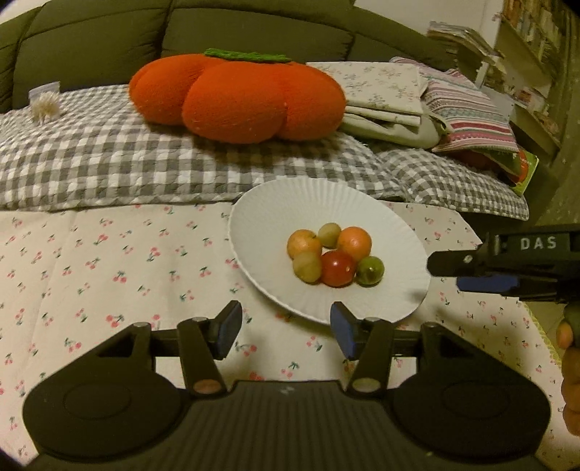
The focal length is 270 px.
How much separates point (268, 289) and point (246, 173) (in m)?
0.183

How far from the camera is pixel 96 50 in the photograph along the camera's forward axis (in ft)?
1.596

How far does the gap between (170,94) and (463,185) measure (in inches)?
22.15

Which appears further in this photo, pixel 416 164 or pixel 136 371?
pixel 416 164

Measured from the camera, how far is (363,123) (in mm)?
513

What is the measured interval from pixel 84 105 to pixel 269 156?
46.3cm

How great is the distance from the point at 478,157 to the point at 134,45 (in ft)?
3.352

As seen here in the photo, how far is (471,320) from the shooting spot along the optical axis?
261 millimetres

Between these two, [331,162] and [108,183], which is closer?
[108,183]

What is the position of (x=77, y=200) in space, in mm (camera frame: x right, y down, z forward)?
(-258, -53, 256)

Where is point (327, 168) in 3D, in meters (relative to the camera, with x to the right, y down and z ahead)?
(0.060, -0.109, 0.378)

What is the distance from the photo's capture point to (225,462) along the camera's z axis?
0.120 feet

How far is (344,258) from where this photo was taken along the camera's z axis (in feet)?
0.813

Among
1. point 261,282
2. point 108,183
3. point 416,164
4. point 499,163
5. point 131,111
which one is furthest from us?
point 499,163

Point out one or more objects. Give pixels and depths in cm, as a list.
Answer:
- big orange pumpkin cushion [236, 97]: 27.8 cm
- striped pillow [467, 112]: 50.2 cm
- white ribbed plate [275, 202]: 30.3 cm
- red tomato [338, 269]: 24.4 cm
- grey checked blanket [108, 163]: 27.3 cm

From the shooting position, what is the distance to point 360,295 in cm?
24.4

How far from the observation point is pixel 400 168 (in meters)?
0.492

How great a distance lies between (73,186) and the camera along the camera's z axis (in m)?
0.254
